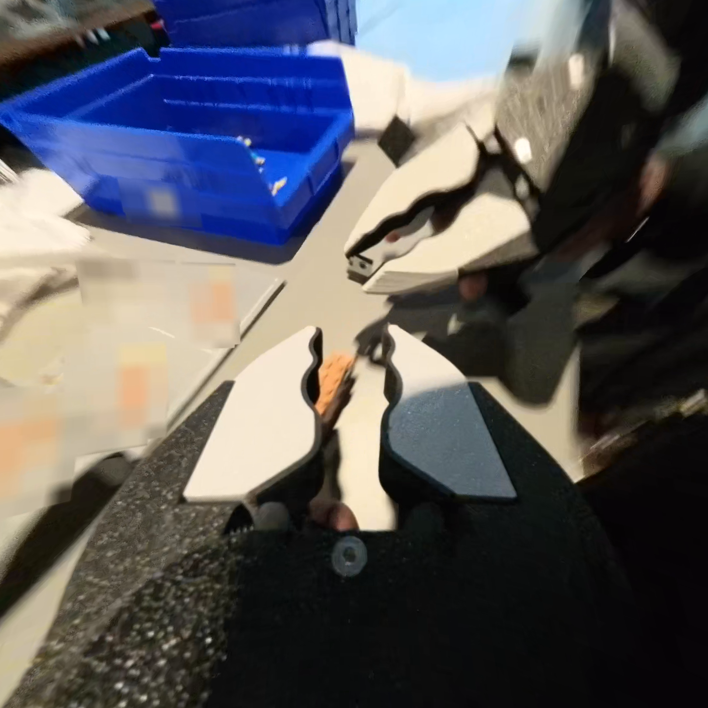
- distance camera pixel (113, 245)
[millimetres] Format: JSON
- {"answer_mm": 329}
- Work out how far pixel (276, 464) is from the camera's viewpoint. [millimetres] Format: JSON
- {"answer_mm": 68}
- So is pixel (476, 395) further from the camera than 200 millimetres, would you say? Format: JSON
- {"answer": false}
